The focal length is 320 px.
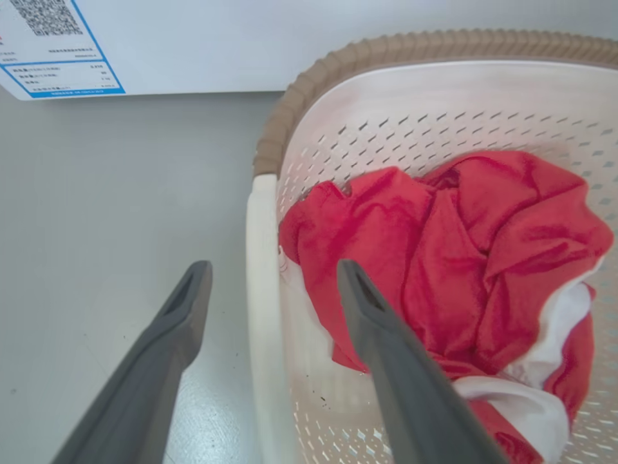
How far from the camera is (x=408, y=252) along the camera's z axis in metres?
0.24

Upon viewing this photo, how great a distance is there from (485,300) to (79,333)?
288 millimetres

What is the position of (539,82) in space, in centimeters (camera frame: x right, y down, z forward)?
(12.4, -8.1, 17.4)

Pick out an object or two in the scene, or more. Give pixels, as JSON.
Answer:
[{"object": "handle", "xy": [262, 258]}]

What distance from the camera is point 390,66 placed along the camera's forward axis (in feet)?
0.49

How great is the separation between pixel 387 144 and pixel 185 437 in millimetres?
252

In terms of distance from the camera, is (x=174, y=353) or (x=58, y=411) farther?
(x=58, y=411)

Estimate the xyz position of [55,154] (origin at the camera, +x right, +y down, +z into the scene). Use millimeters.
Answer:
(-207, -63, 234)

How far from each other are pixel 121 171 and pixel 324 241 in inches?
6.80

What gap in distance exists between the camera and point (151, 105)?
0.821 feet

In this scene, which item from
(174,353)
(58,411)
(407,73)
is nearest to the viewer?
(174,353)

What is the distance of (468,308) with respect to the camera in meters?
0.21

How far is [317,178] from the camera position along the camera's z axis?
0.745ft

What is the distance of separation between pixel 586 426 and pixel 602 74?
0.692 ft

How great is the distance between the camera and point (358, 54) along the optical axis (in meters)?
0.14

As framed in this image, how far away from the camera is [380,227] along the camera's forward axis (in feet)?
0.77

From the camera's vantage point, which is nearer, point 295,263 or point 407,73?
point 407,73

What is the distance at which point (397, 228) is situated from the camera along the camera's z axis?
23.7 centimetres
